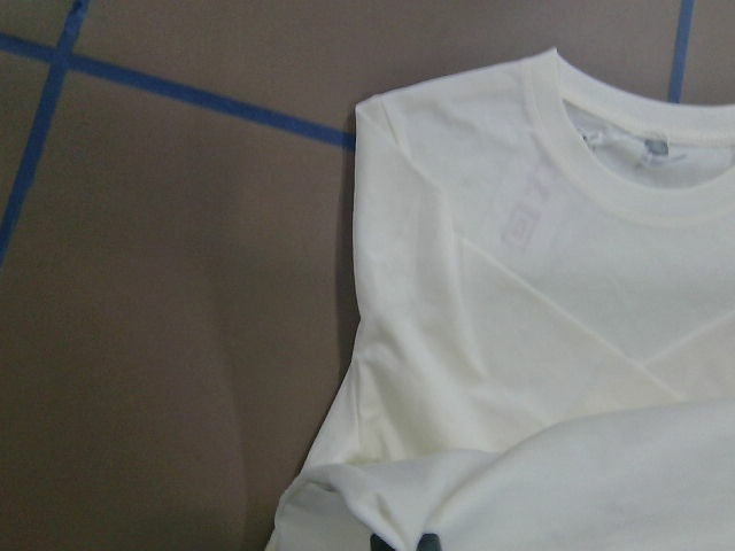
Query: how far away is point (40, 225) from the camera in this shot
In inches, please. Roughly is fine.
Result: Around 12 inches.
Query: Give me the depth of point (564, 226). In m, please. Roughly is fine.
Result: Around 0.35 meters.
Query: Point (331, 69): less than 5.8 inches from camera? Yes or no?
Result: no
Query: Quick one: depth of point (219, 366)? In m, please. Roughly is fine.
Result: It's 0.32 meters away.
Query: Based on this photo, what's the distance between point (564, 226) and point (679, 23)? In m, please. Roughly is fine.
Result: About 0.19 meters apart.
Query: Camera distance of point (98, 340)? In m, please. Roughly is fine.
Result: 0.31 meters from the camera.
